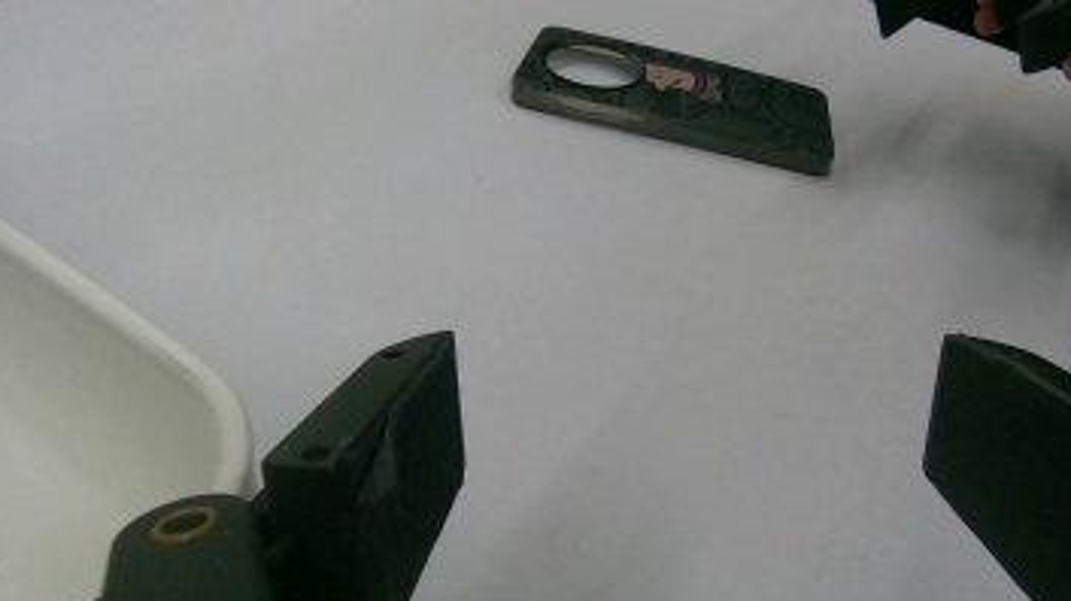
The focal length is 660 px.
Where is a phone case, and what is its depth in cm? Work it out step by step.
Position in the image: (705, 104)
Edges: (523, 62), (831, 134)
Apparent size = sqrt((831 - 523)^2 + (134 - 62)^2) = 316 px
True size: about 16.2 cm
Distance from the camera = focal length * true size / apparent size = 660 * 16.2 / 316 = 33.8 cm
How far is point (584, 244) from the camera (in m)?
0.263
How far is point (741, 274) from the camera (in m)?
0.267
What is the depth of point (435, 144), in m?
0.293
